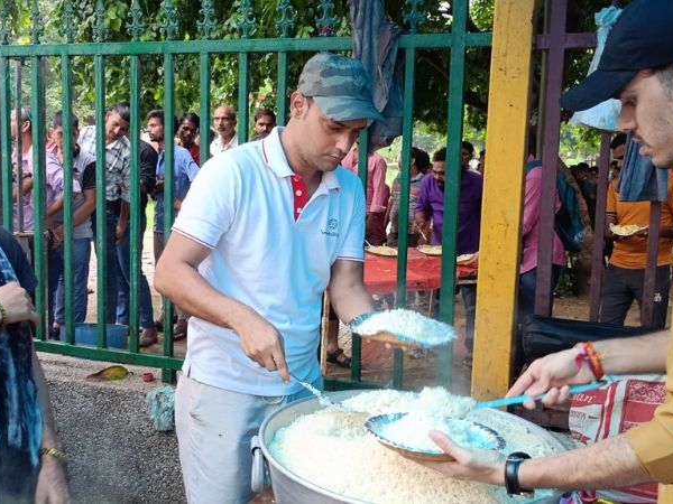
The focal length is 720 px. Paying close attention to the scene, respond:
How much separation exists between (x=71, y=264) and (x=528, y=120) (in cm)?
279

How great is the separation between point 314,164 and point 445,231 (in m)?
1.19

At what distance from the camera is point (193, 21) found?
7986 millimetres

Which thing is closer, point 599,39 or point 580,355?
point 580,355

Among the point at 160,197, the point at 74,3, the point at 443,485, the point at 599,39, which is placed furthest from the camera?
the point at 74,3

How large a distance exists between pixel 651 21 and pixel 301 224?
128 cm

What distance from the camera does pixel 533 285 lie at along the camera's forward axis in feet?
17.1

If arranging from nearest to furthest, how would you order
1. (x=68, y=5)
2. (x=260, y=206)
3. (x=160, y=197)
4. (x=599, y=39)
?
(x=260, y=206)
(x=599, y=39)
(x=68, y=5)
(x=160, y=197)

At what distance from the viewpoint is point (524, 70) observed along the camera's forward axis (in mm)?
3021

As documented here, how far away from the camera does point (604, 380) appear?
1886mm

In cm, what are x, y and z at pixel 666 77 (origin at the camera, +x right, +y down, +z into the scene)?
(62, -33, 134)

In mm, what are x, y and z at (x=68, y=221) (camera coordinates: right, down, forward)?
(-1596, -184, 4247)

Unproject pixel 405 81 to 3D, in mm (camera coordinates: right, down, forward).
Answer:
(324, -804, 3370)

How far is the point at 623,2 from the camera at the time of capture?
23.8 ft

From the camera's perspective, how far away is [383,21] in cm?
332

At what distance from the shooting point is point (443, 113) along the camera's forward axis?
1026 centimetres

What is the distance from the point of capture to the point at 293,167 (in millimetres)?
2365

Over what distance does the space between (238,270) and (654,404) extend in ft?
6.15

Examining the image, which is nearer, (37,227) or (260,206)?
(260,206)

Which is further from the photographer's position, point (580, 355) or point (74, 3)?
point (74, 3)

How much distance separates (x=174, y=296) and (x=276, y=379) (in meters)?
0.45

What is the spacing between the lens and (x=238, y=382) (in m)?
2.32

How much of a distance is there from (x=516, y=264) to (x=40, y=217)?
9.62 feet
